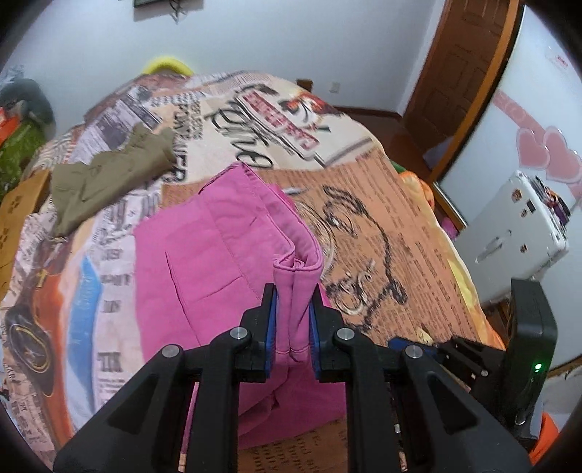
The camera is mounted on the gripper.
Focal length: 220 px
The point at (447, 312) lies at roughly 24.6 cm from the camera.
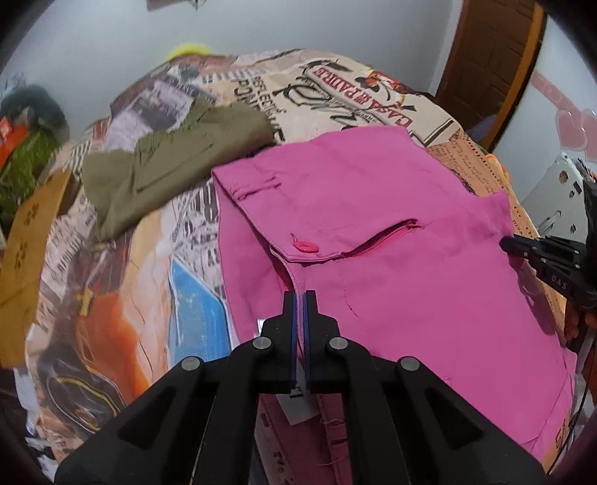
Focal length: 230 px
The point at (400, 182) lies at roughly 23.9 cm from the camera.
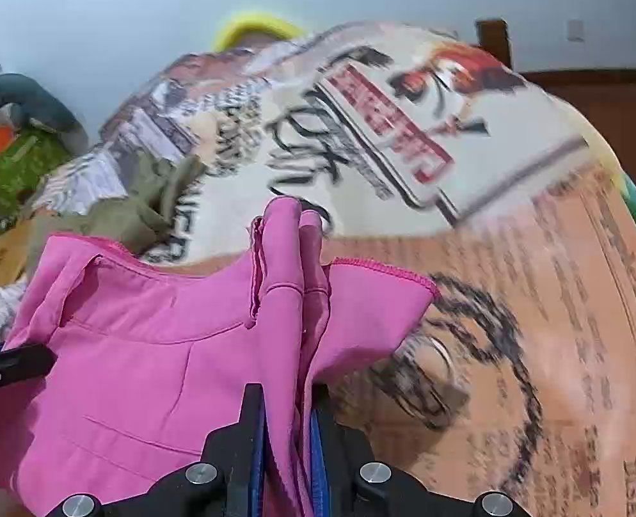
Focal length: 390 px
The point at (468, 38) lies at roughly 126.6 cm from the camera.
